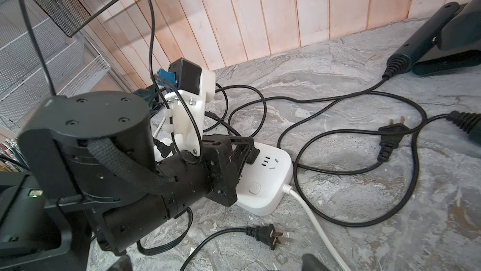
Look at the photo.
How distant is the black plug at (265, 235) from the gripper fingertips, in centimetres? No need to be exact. 15
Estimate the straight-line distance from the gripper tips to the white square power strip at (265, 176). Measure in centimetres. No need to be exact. 19
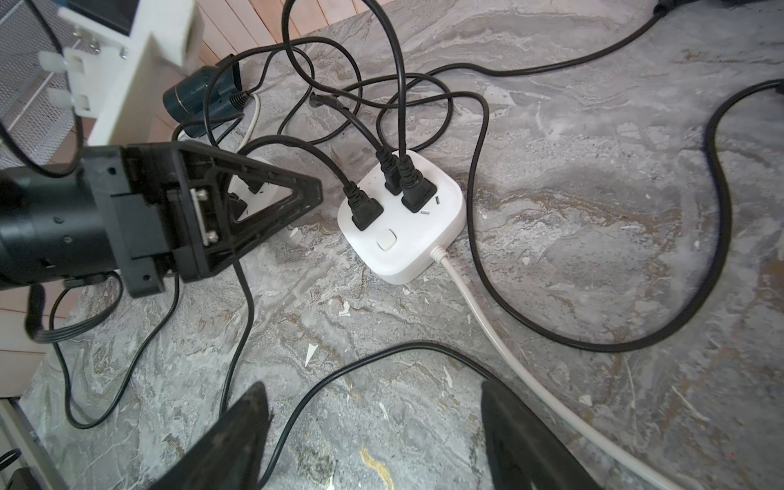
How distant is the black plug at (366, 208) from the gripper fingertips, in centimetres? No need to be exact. 16
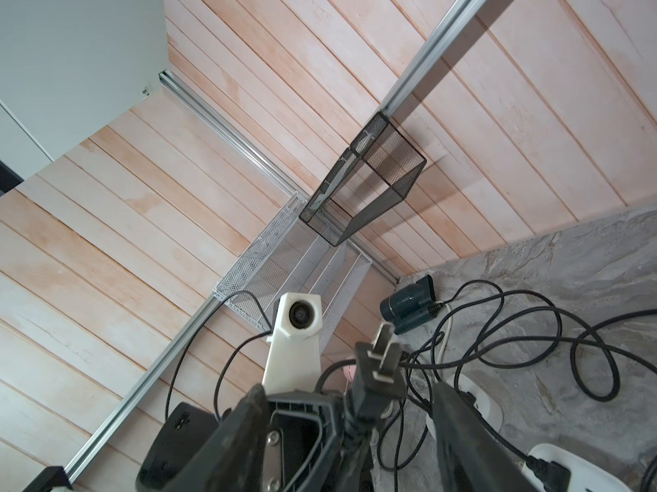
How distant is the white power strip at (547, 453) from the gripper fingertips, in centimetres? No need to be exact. 33
